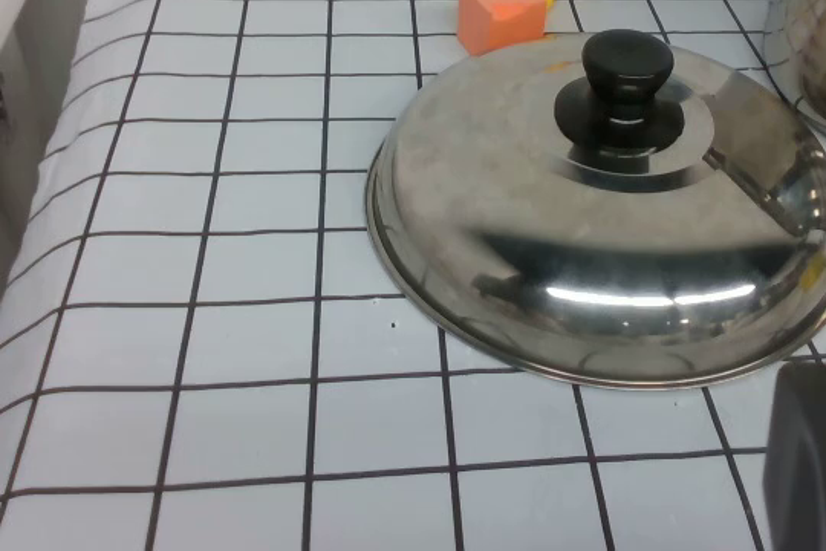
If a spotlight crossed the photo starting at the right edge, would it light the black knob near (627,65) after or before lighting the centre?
before
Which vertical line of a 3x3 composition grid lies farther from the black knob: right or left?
left
